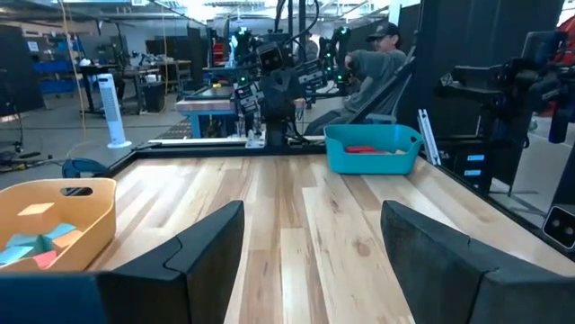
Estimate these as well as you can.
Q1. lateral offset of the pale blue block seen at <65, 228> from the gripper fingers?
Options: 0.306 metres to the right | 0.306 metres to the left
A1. 0.306 metres to the left

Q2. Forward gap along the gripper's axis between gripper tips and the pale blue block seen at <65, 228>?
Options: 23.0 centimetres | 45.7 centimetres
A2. 23.0 centimetres

